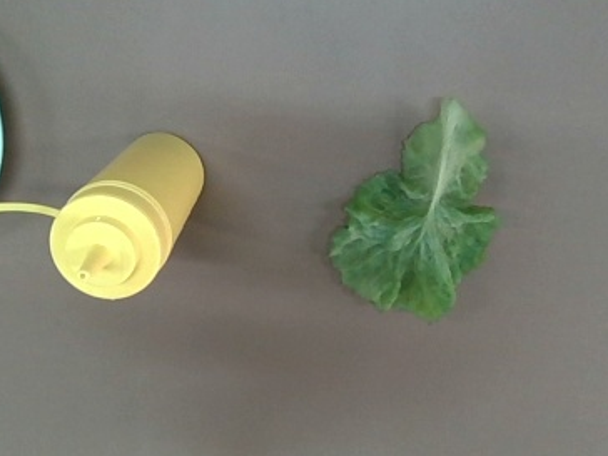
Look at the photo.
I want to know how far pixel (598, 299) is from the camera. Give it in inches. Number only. 20.7
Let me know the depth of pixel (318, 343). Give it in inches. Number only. 21.6
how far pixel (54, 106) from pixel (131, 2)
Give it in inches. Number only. 3.8
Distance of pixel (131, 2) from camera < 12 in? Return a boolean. false
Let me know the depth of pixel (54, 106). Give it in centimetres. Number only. 48.7
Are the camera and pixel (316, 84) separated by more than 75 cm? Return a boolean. false
